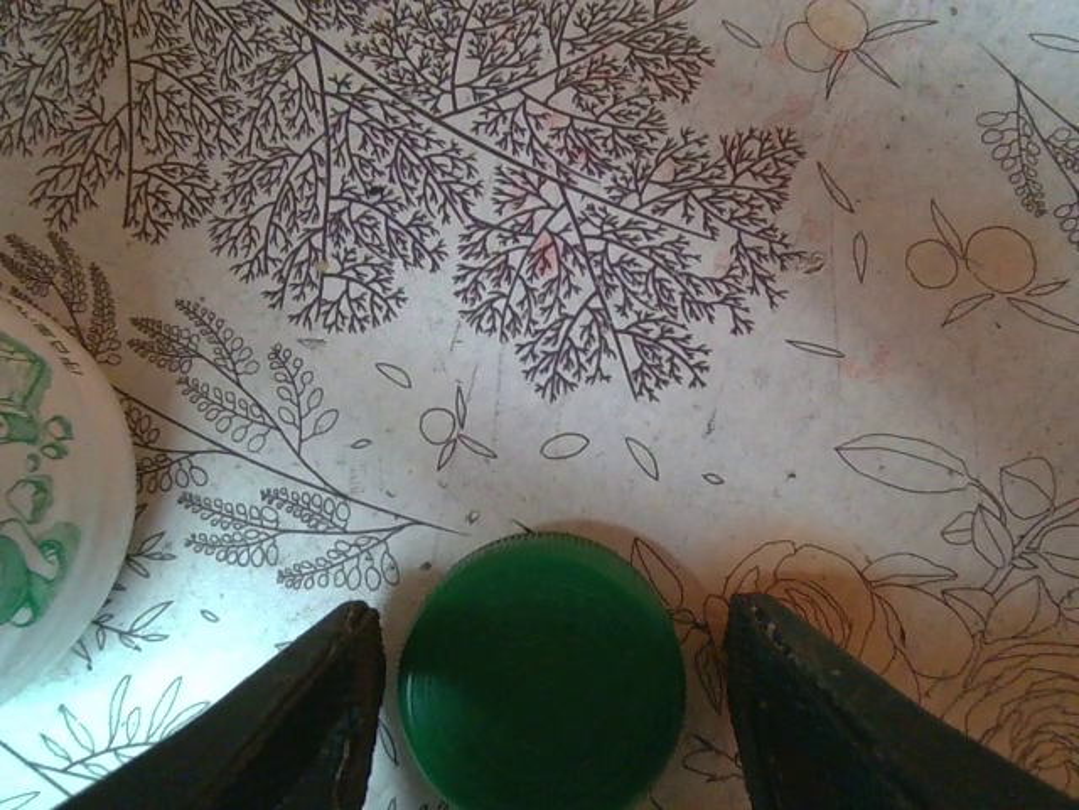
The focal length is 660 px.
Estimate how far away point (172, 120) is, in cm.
11.0
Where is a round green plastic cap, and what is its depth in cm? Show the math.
Position in the image: (542, 682)
Endpoints: (400, 671), (683, 671)
Size in the image = 683 - 400 = 283 px
Real size ≈ 3.9 cm
Distance from the camera = focal length * real size / size in the image = 660 * 3.9 / 283 = 9.1 cm
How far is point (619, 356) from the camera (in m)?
0.103
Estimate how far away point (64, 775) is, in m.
0.098
